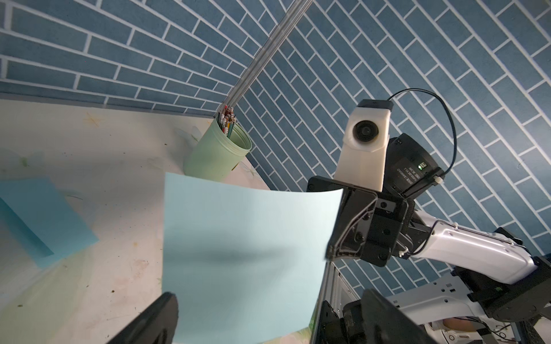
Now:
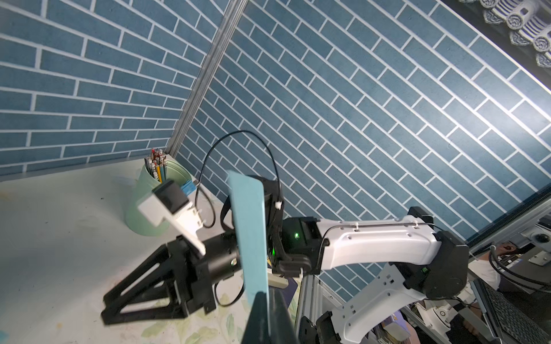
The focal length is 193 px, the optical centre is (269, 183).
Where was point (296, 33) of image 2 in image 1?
[377, 17]
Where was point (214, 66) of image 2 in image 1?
[281, 38]
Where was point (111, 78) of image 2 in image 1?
[195, 29]
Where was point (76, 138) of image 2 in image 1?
[151, 82]
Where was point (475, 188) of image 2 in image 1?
[536, 215]
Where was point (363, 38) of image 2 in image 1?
[452, 33]
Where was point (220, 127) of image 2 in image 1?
[273, 101]
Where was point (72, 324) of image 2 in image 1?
[144, 248]
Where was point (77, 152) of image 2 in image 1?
[147, 97]
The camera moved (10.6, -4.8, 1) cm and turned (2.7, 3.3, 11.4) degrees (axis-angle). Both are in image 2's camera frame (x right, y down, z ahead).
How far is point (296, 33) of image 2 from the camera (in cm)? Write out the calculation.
Match in image 1: (377, 17)
Lens distortion: small, but non-square pixels can throw off triangulation
Depth ≈ 58.8 cm
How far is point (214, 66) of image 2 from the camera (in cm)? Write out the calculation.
Match in image 1: (281, 38)
Lens distortion: small, but non-square pixels can throw off triangulation
Depth ≈ 67.3 cm
